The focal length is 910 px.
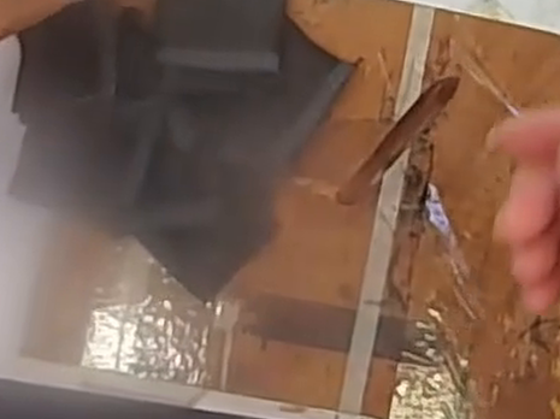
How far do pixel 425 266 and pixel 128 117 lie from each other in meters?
0.14

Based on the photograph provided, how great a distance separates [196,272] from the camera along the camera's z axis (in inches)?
15.15

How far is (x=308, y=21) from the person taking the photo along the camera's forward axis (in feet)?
1.28

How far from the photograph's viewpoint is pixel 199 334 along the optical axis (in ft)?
1.26

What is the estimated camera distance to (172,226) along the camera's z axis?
0.38m

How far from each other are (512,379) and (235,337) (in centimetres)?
12.0

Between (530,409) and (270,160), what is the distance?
15.3 centimetres

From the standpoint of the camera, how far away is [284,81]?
37.8 centimetres

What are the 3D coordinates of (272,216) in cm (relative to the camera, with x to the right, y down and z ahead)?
(-0.3, 0.3, 38.5)

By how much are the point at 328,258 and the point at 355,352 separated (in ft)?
0.14

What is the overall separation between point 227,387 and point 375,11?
0.564 ft

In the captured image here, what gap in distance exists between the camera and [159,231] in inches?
15.11

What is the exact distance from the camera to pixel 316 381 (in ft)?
1.27

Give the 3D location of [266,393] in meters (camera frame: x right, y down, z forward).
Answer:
(-0.005, 0.077, 0.388)

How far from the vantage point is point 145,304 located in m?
0.39

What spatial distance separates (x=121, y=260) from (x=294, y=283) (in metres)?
0.07

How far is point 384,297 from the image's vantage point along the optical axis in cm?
38.7

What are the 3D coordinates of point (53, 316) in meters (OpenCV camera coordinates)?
(-0.093, 0.043, 0.386)
